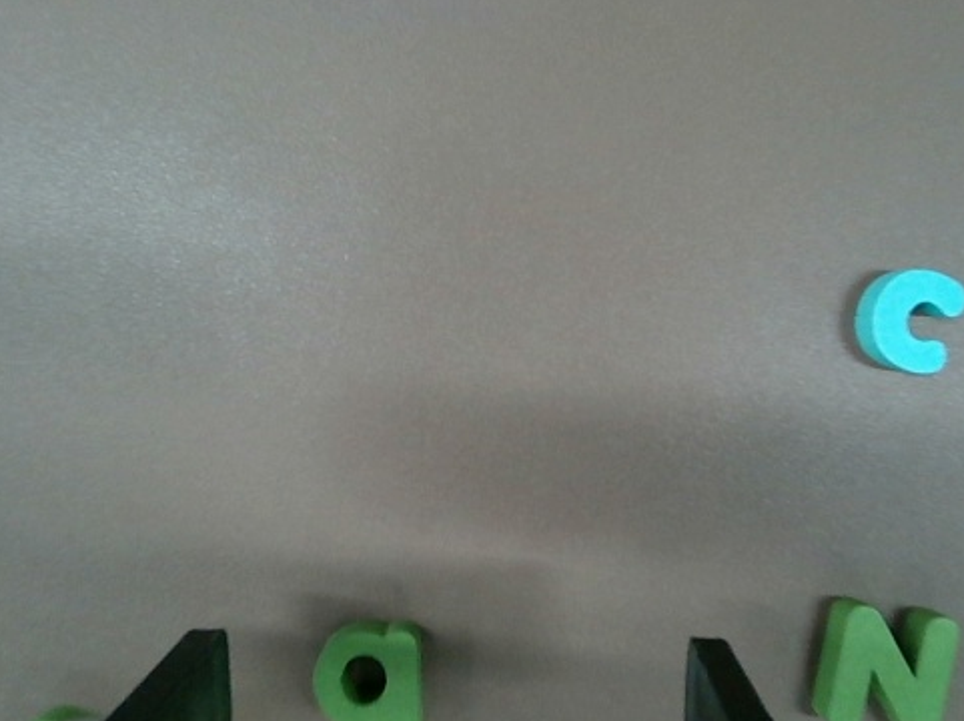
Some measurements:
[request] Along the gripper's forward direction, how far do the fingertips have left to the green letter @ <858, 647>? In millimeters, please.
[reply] 25 mm
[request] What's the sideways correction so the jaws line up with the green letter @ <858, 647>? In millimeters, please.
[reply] Right by 97 mm
